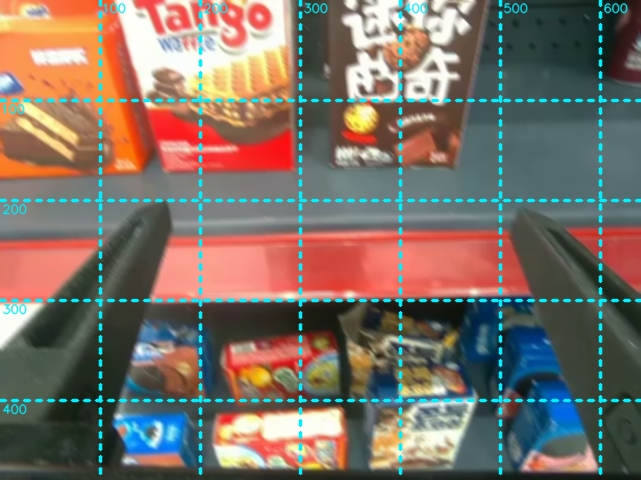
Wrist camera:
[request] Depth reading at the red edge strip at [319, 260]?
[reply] 0.271 metres.
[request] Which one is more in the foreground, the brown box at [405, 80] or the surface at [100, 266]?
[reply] The surface at [100, 266].
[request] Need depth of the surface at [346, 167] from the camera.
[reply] 0.322 metres.
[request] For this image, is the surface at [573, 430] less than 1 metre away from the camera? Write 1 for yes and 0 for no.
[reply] 1
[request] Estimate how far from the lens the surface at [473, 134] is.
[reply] 0.369 metres.
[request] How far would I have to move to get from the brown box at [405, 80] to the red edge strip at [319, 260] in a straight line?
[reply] 0.126 metres.
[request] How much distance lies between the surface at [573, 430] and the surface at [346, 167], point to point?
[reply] 0.394 metres.
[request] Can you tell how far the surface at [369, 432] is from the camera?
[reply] 0.524 metres.
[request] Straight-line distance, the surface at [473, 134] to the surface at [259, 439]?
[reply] 0.387 metres.
